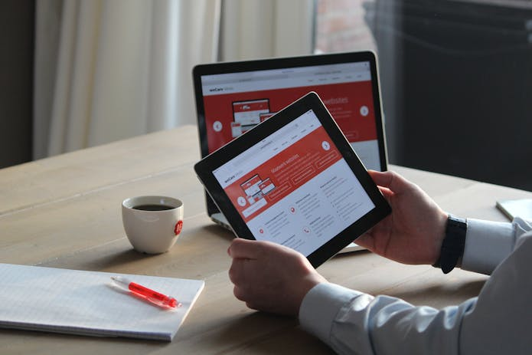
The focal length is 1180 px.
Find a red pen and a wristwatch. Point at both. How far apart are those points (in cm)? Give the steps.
Red pen: pixel (145, 293), depth ≈ 151.0 cm
Wristwatch: pixel (452, 244), depth ≈ 164.6 cm
Offset in the image plane ≈ 41.9 cm
Depth offset = 164.6 - 151.0 = 13.6 cm
Total distance = √(offset in the image plane² + depth offset²) = √(41.9² + 13.6²) = 44.1 cm
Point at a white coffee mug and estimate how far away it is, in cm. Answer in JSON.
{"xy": [152, 222], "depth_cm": 165.9}
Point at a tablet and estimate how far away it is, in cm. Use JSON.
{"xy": [294, 182], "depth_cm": 158.9}
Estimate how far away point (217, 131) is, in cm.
180.2
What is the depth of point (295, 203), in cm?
157.7
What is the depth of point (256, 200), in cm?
155.8
